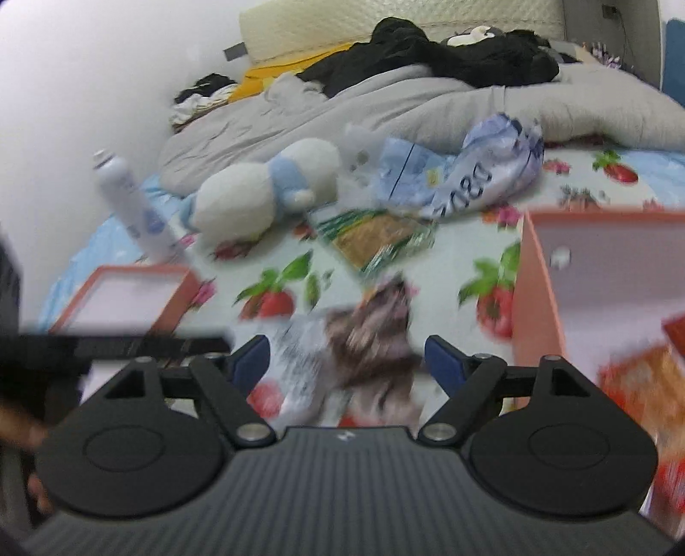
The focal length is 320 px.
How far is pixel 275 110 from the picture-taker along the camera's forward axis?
0.784 m

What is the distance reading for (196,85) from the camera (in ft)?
5.300

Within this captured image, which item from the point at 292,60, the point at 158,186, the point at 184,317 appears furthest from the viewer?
the point at 292,60

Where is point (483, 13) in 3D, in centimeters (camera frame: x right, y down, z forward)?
(69.8, -129.6, 112.2)

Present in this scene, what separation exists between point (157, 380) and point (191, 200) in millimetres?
423

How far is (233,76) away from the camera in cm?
168.4

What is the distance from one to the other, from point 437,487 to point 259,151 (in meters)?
0.556

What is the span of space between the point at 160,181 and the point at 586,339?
3.123 feet

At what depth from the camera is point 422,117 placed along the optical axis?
46.0cm

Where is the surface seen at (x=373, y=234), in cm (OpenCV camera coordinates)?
(3.1, -3.8, 37.4)

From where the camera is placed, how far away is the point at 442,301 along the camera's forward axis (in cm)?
30.0

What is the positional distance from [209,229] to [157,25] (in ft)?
6.283

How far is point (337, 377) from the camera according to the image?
0.247 m

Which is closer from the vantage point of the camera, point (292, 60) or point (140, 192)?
point (140, 192)

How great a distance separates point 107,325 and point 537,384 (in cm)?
55.5

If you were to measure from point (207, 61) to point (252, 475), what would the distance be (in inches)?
90.36

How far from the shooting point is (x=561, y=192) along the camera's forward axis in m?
0.365

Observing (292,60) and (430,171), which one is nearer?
(430,171)

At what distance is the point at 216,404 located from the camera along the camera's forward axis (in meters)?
0.064

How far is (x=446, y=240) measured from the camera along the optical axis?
35.7 cm

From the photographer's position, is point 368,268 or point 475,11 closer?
point 368,268

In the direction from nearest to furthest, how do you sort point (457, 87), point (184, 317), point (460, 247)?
point (460, 247) < point (184, 317) < point (457, 87)

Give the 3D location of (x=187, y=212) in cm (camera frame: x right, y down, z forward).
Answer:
(-24.1, -8.0, 42.9)
